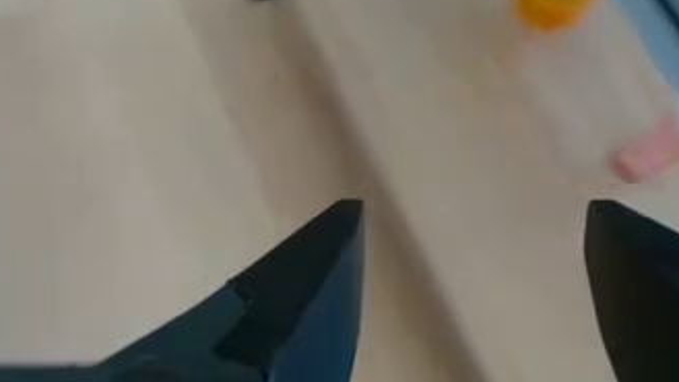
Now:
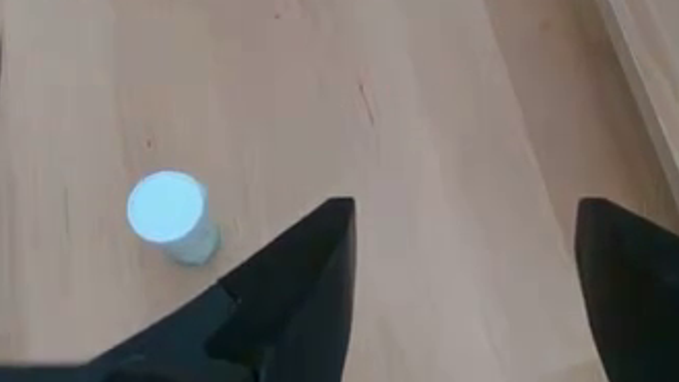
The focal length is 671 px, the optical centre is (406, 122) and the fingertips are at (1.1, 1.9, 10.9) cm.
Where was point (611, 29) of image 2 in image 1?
[329, 80]
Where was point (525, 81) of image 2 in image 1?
[255, 138]
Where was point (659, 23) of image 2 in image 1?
[372, 69]
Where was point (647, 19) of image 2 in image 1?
[360, 67]
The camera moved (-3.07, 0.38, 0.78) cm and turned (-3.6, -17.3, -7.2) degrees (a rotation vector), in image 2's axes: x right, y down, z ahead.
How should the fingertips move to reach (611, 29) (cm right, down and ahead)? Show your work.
Match in image 1: (329, 80)
Lens distortion: small
Corrected for the turn = (329, 80) rotated by (3.6, 17.3, 7.2) degrees = (542, 40)
Parallax in x = 542 - 611 = -69 px
Pixels from centre = 542 - 406 = 136 px
Depth = (focal length × move right - pixels from centre × move ahead) / parallax = (671 × (-3.07) - 136 × 0.78) / (-69) = (-2059.97 - 106.08) / (-69) = -2166.05 / (-69) = 31.4 cm
Right of the camera = (x - centre x) × depth / focal length = (611 - 406) × 31.4 / 671 = 9.6 cm
Down from the camera = (y - centre y) × depth / focal length = (29 - 122) × 31.4 / 671 = -4.4 cm
Offset = (right, down, depth) - fingertips = (9.6, -4.4, 31.4) - (1.1, 1.9, 10.9) = (8.5, -6.3, 20.5) cm
Would the fingertips close on that exact spot? no
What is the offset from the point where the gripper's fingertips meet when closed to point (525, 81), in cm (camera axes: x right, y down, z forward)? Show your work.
Match in image 1: (255, 138)
Lens distortion: small
Corrected for the turn = (255, 138) rotated by (3.6, 17.3, 7.2) degrees = (462, 90)
Parallax in x = 462 - 525 = -63 px
Pixels from centre = 462 - 406 = 56 px
Depth = (focal length × move right - pixels from centre × move ahead) / parallax = (671 × (-3.07) - 56 × 0.78) / (-63) = (-2059.97 - 43.68) / (-63) = -2103.65 / (-63) = 33.4 cm
Right of the camera = (x - centre x) × depth / focal length = (525 - 406) × 33.4 / 671 = 5.9 cm
Down from the camera = (y - centre y) × depth / focal length = (81 - 122) × 33.4 / 671 = -2.0 cm
Offset = (right, down, depth) - fingertips = (5.9, -2.0, 33.4) - (1.1, 1.9, 10.9) = (4.8, -3.9, 22.5) cm
Would the fingertips close on that exact spot? no
